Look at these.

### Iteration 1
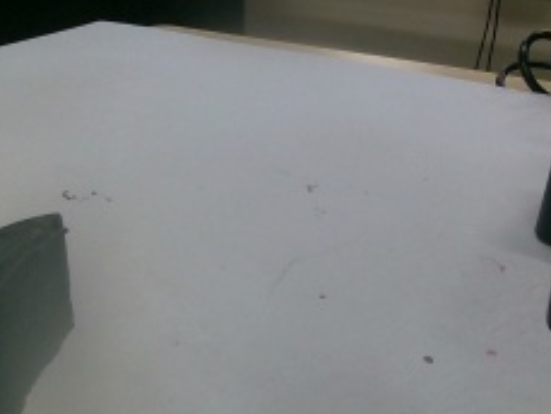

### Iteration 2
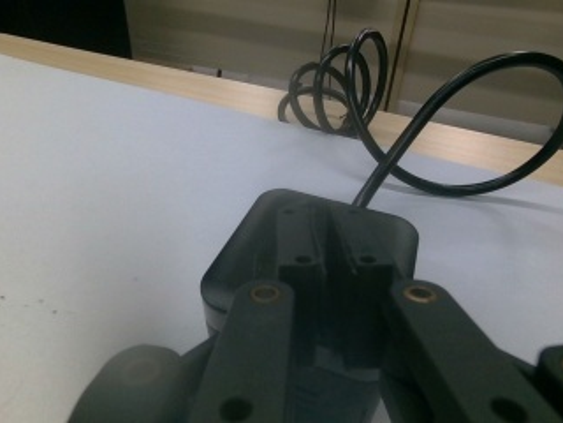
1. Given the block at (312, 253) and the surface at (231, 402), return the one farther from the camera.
The block at (312, 253), by depth.
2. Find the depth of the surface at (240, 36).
It's roughly 1.429 metres from the lens.
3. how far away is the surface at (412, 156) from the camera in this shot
The depth is 0.286 metres.
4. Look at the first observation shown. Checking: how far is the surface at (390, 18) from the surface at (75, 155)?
Roughly 1.401 metres in a straight line.
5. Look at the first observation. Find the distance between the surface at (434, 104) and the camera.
Close to 0.385 metres.
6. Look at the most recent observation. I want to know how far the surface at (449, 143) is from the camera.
About 0.324 metres from the camera.
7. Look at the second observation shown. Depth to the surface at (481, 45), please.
Maybe 1.177 metres.
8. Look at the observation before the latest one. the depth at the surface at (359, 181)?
0.286 metres, roughly.
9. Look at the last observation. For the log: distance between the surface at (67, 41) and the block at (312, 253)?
My estimate is 1.228 metres.
